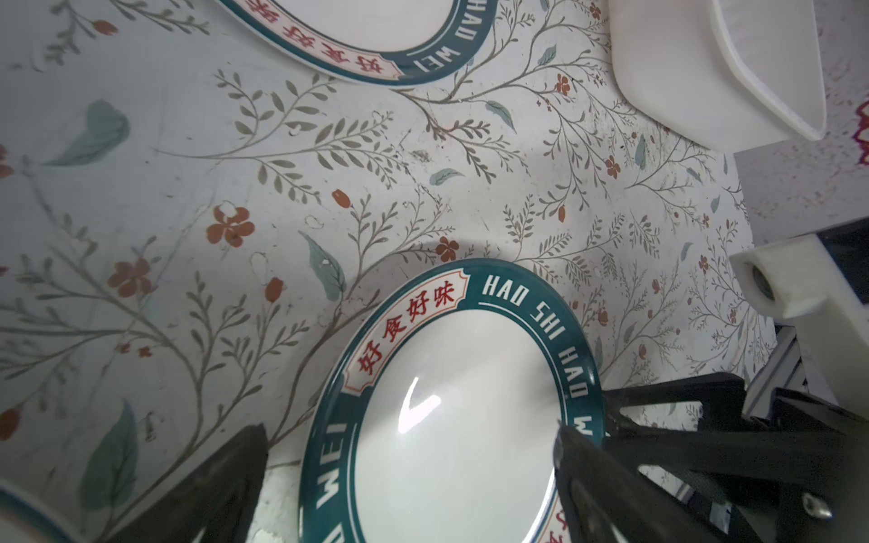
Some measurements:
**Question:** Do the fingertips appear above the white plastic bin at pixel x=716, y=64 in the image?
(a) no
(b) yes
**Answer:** (a) no

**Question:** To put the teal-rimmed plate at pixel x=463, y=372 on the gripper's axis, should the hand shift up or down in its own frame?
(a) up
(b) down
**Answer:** (b) down

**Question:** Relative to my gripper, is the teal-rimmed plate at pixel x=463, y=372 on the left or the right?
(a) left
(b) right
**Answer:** (b) right

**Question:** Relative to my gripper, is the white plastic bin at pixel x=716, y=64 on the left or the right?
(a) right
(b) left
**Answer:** (a) right

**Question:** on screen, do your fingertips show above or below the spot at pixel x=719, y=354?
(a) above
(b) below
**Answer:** (b) below

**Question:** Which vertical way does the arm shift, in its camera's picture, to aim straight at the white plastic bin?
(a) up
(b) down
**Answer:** (a) up

